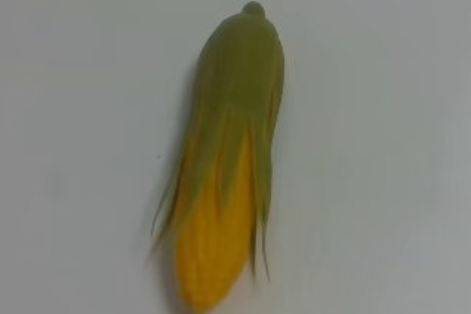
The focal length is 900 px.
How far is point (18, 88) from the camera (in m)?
0.54
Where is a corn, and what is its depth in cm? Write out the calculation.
Position in the image: (225, 166)
Opposite edges: (179, 155), (272, 164)
Span in pixels = sqrt((272 - 179)^2 + (164 - 155)^2) = 93 px
Real span: about 4.8 cm
Depth = focal length * real span / span in pixels = 900 * 4.8 / 93 = 46.5 cm
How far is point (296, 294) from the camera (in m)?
0.44
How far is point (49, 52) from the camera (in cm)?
55.4
